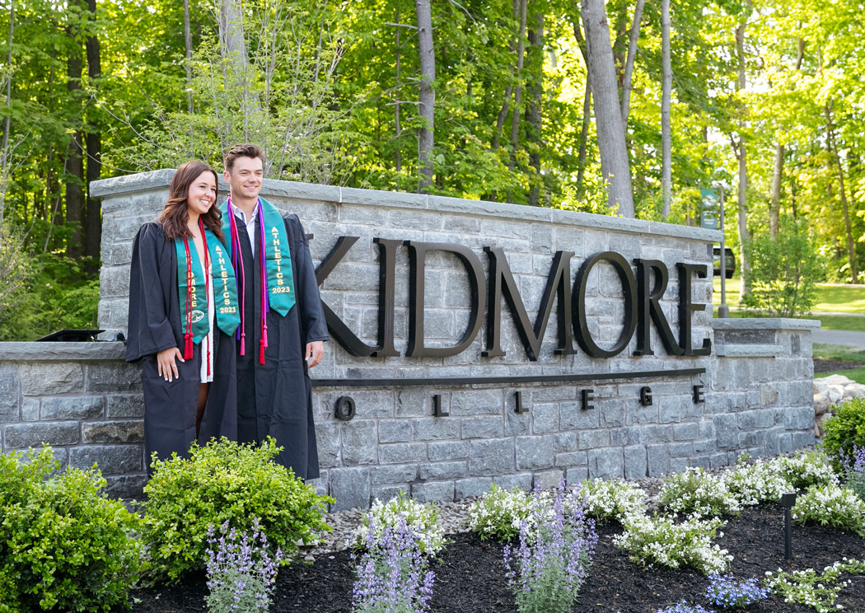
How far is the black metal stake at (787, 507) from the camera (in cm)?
447.3
